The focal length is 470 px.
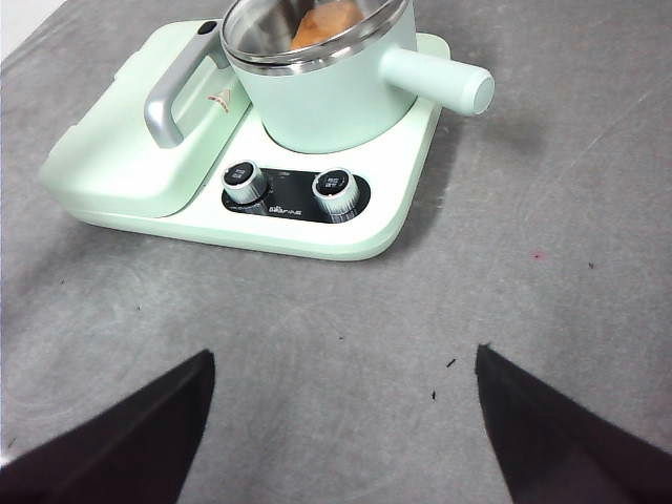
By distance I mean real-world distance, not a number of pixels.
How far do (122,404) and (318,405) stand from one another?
10.24 inches

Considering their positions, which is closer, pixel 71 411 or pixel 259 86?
pixel 259 86

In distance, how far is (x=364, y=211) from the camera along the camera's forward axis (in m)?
0.358

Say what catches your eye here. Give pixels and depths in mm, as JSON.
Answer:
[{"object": "steamer", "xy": [326, 100], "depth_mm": 358}]

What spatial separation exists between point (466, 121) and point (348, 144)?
0.448 ft

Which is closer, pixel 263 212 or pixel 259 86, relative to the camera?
pixel 259 86

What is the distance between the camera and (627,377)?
0.297 m

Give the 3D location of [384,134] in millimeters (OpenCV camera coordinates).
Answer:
(34, -98, 399)

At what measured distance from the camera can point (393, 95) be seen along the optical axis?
37.8cm

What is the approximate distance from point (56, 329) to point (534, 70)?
0.527m

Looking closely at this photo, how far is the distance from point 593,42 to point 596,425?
0.503m

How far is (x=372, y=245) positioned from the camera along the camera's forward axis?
35.4 cm

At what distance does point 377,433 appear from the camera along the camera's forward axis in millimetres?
318

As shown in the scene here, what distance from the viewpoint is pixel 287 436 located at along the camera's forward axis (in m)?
0.332

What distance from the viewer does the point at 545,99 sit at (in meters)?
0.449

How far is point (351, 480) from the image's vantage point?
1.003ft

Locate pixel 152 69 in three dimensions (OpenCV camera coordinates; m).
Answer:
(-0.200, -0.189, 0.498)
